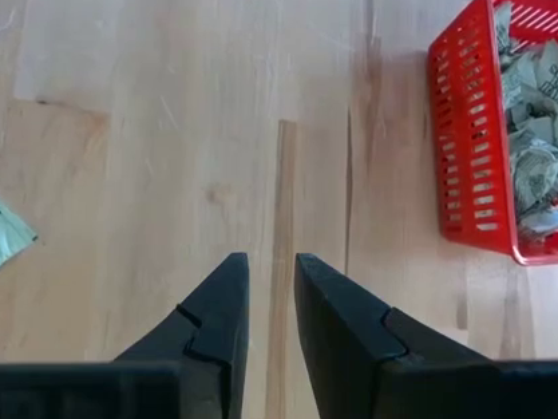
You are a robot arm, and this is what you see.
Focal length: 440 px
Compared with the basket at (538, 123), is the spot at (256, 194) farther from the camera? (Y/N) N.
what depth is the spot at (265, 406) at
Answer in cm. 21.6 cm from the camera.
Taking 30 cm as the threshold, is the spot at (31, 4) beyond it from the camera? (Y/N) N.
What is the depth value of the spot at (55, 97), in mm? I'd estimate 190 mm.
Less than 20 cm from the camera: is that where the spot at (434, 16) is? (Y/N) N.
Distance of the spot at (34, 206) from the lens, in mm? The spot at (34, 206) sits about 182 mm away.
